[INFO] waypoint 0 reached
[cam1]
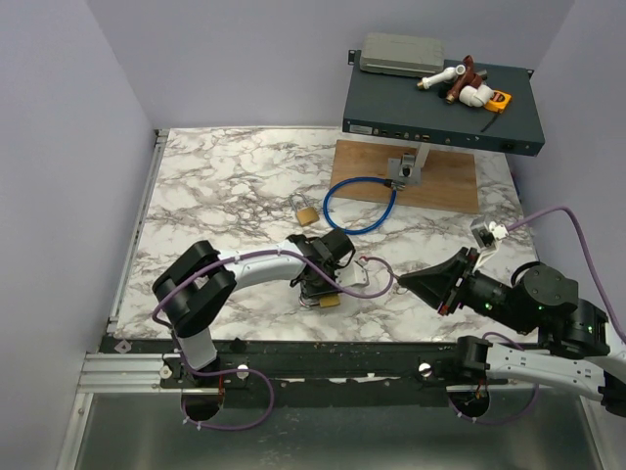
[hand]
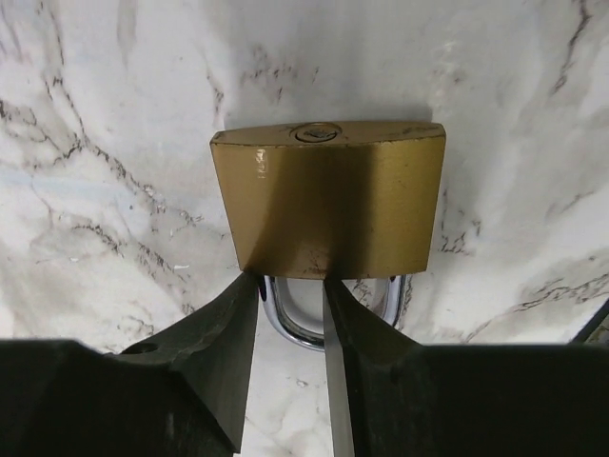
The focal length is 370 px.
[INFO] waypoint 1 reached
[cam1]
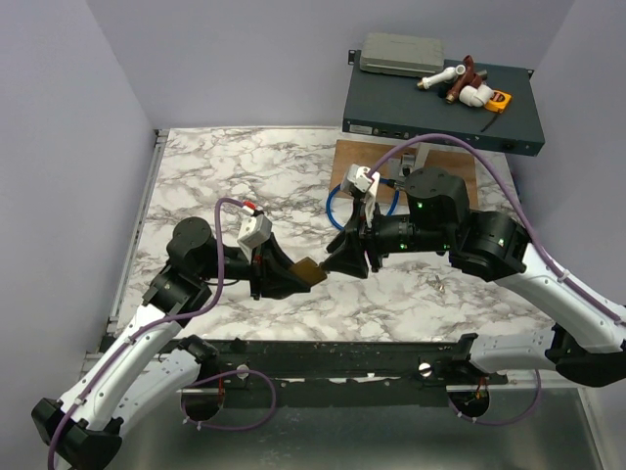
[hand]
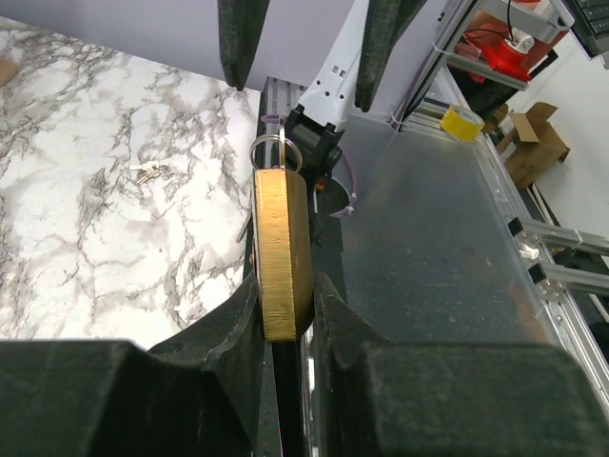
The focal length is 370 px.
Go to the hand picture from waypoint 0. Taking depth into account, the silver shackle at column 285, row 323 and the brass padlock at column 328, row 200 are 7.3 cm apart.
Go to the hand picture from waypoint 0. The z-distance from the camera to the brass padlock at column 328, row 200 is 11.0 cm.
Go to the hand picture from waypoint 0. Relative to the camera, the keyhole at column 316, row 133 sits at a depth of 10.7 cm.
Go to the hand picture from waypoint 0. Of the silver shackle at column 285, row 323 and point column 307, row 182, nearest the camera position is point column 307, row 182.
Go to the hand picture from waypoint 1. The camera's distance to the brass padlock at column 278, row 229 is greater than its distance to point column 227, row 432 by 2.0 cm.
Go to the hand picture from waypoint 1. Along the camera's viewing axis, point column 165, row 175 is 54.3 cm out.
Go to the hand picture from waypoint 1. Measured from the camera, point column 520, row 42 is 122.1 cm away.
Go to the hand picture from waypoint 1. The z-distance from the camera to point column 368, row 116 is 83.3 cm.
